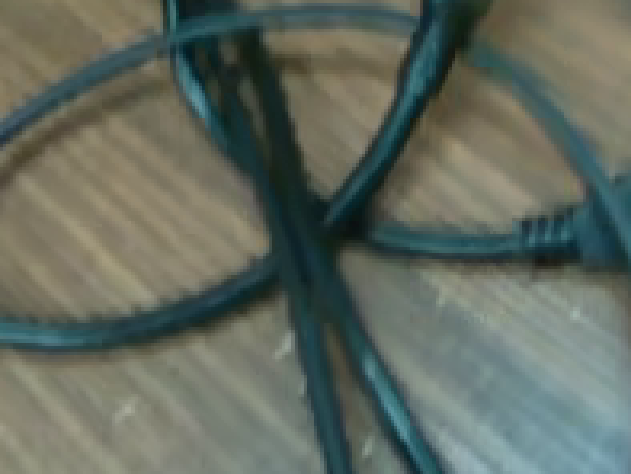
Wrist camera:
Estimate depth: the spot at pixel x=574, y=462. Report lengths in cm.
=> 15.4 centimetres
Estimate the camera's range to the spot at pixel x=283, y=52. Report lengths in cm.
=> 18.8 centimetres
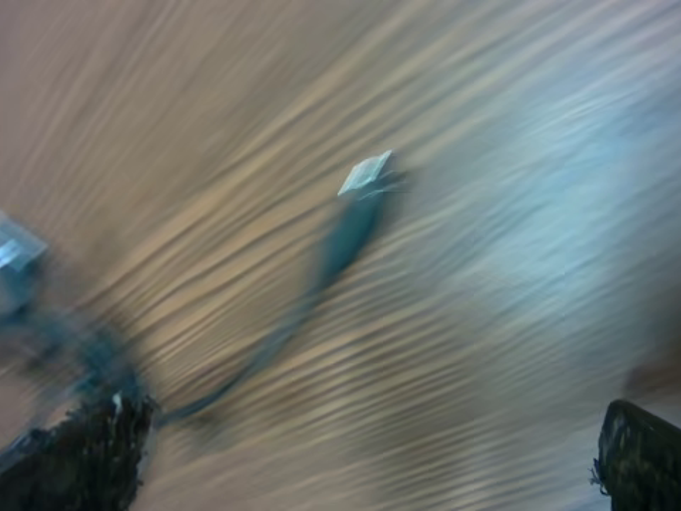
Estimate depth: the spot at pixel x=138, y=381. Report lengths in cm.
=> 23.5 centimetres
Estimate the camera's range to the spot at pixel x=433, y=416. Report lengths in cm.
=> 15.3 centimetres
